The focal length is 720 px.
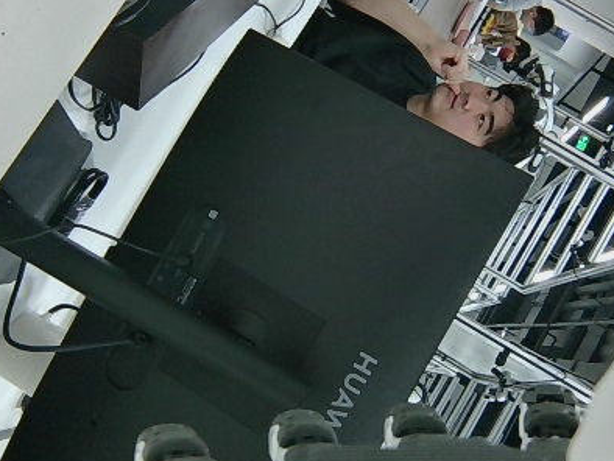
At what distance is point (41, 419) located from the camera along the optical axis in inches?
28.65

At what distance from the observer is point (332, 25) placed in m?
1.576

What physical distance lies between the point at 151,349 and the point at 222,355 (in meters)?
0.125

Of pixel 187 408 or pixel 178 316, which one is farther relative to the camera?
pixel 187 408

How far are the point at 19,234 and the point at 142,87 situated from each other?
16.4cm

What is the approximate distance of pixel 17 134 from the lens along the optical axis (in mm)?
505

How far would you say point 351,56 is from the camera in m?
1.604

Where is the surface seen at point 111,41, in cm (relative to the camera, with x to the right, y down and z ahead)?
(-16.1, -15.7, 61.5)

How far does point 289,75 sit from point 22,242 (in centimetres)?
28.5

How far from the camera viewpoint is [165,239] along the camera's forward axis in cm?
70.9

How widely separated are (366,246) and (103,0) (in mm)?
303

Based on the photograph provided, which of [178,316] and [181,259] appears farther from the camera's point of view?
[181,259]

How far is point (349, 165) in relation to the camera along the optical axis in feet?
2.227

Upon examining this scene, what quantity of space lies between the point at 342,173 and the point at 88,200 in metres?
0.301

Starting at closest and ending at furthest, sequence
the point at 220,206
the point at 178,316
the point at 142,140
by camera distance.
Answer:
the point at 178,316 → the point at 220,206 → the point at 142,140

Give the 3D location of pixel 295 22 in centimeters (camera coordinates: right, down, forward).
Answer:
(-1.9, -34.4, 120.5)

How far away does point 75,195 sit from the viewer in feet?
2.564

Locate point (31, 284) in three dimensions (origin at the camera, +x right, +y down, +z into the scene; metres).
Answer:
(-0.310, 0.061, 0.841)

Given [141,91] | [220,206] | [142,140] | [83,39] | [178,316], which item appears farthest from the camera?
[142,140]

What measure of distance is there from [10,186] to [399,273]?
1.122 feet

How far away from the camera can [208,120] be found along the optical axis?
0.717 metres

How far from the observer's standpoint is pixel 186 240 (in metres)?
0.704

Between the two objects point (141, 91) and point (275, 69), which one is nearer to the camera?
point (141, 91)
